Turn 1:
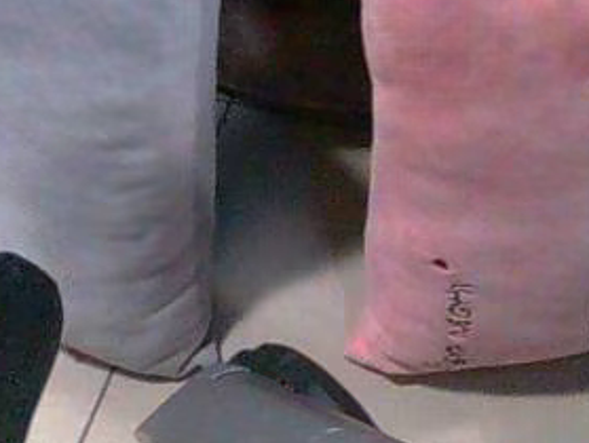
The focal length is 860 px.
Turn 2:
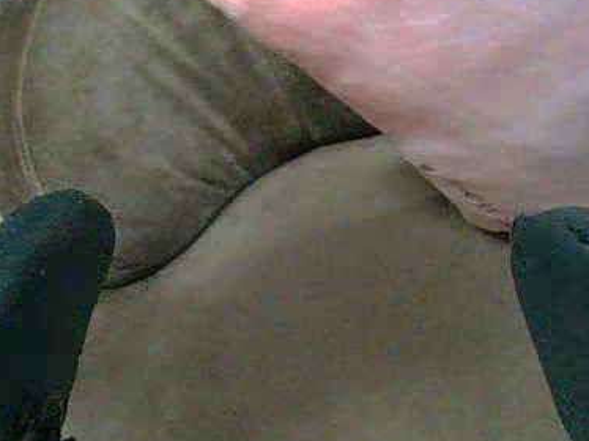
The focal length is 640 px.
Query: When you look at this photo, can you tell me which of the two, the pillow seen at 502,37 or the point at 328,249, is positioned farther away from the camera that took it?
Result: the point at 328,249
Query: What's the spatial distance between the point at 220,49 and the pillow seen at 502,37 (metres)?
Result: roughly 0.347 m
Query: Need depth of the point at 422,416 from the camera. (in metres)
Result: roughly 0.462 m
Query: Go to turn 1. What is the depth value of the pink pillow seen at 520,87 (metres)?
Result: roughly 0.399 m
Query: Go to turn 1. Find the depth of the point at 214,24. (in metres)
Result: roughly 0.453 m
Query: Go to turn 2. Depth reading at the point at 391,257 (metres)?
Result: roughly 0.562 m
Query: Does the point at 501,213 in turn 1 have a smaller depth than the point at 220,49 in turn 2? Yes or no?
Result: yes
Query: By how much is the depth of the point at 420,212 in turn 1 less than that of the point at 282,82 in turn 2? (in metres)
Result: 0.163 m
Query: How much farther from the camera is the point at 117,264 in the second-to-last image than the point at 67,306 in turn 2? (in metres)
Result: 0.463 m
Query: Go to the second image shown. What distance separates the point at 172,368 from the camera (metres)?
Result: roughly 0.559 m
